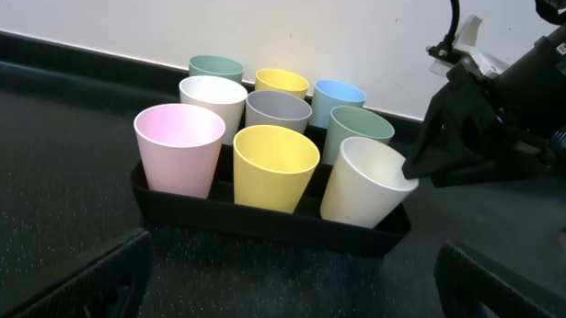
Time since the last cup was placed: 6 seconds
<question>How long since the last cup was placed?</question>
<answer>6 seconds</answer>
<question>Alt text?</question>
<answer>A black robotic gripper reaches toward a tilted white cup in a tray of pastel-colored cups on a dark speckled counter.</answer>
<question>What's the z-distance of the black tray at column 239, row 221 from the camera? (in inches)</question>
<answer>Depth: 10.5 in.</answer>
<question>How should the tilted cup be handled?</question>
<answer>Grip it gently and set it upright.</answer>
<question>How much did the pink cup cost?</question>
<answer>The photo can't show what the pink cup cost.</answer>
<question>Out of pixel column 290, row 170 and pixel column 22, row 37, which one is the farther away?</question>
<answer>Looks like pixel column 22, row 37.</answer>
<question>need distance the black tray at column 239, row 221 to pixel column 22, row 37
(in inches)</question>
<answer>Around 18.9 in.</answer>
